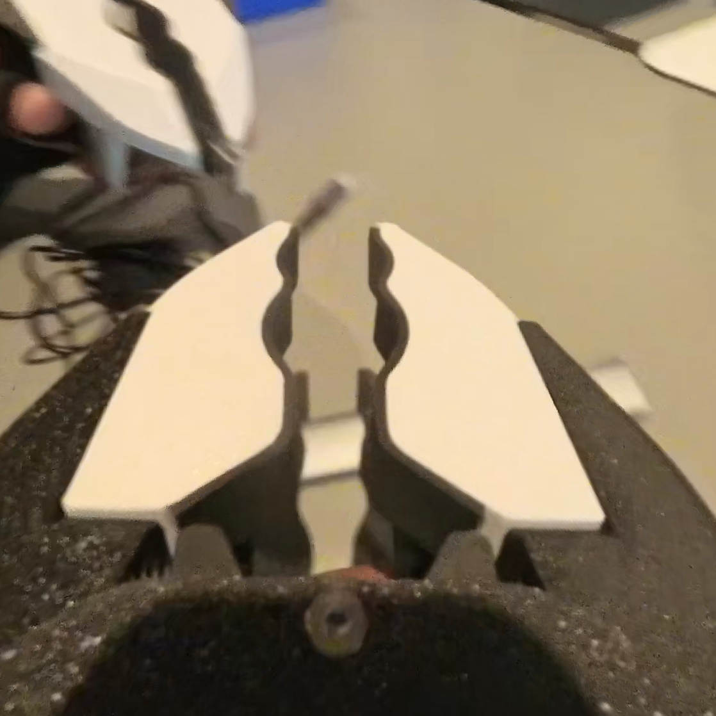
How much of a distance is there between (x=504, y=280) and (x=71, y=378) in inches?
7.80

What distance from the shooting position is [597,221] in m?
0.254

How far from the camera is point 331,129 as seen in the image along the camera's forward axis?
333 mm

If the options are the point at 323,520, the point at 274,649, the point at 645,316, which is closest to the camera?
the point at 274,649

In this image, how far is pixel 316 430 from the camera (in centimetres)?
20.4

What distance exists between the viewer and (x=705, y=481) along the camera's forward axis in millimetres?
180

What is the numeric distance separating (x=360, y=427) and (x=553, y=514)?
0.137 metres

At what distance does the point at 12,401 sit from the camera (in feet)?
0.736

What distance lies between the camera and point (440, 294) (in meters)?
0.097

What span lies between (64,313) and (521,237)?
232 mm

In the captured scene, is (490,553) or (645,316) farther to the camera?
(645,316)

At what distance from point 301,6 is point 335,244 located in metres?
0.388

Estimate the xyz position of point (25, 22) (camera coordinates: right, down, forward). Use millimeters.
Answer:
(-100, -101, 134)

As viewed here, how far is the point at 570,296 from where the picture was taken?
22.9 cm

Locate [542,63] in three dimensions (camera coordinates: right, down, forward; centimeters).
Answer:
(13.8, -22.1, 35.7)

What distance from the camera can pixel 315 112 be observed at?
351 mm

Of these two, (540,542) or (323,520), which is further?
(323,520)

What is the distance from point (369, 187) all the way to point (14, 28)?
19.2 centimetres

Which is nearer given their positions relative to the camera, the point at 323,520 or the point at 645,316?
the point at 323,520

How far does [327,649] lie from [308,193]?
0.269 m

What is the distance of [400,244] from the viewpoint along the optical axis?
4.34 inches

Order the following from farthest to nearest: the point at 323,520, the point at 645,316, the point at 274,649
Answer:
the point at 645,316
the point at 323,520
the point at 274,649

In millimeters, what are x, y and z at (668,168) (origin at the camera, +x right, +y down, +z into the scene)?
(168, -104, 272)
